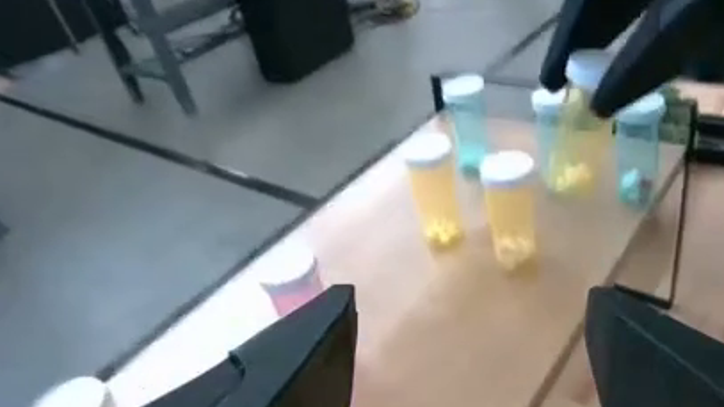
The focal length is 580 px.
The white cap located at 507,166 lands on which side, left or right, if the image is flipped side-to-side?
left
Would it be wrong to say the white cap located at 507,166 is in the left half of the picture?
yes
